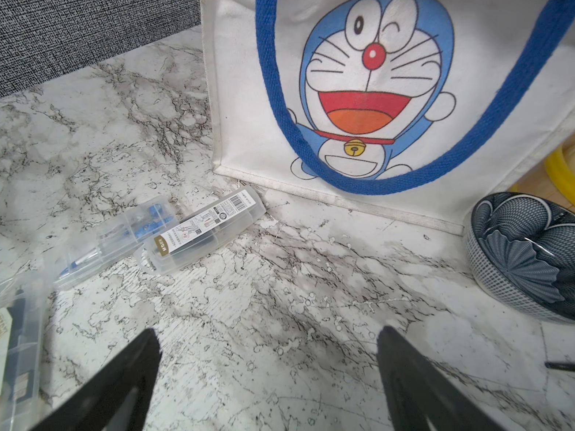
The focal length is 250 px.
(1) After rotating this photo by 360 degrees, is the blue-and-white cartoon cat at (364, 80) to the left or right of the white label at (203, 230)?
Solution: Right.
(2) Claim one: the white label at (203, 230) sits left of the blue-and-white cartoon cat at (364, 80). Claim two: the white label at (203, 230) sits right of the blue-and-white cartoon cat at (364, 80). Which claim is false, the first claim or the second claim?
Solution: The second claim.
